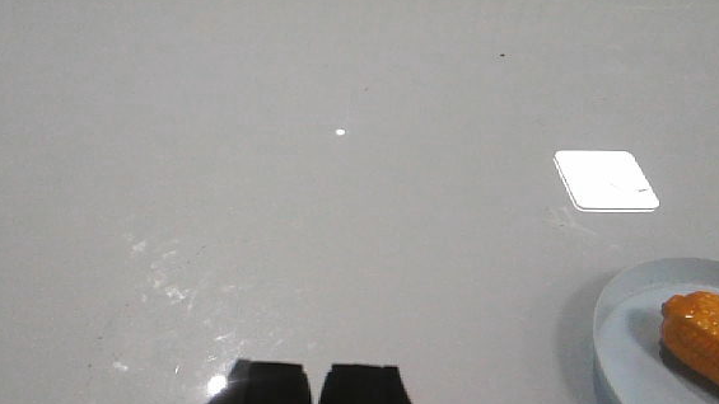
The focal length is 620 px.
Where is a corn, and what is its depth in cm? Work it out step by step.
Pixel: (692, 332)
Opposite edges: (693, 292), (693, 369)
Apparent span = 369 - 292 = 77 px
Actual span: about 4.7 cm
Depth = focal length * actual span / apparent span = 620 * 4.7 / 77 = 37.8 cm
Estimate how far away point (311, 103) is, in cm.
58.6
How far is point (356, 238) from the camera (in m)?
0.472
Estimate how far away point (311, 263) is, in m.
0.452
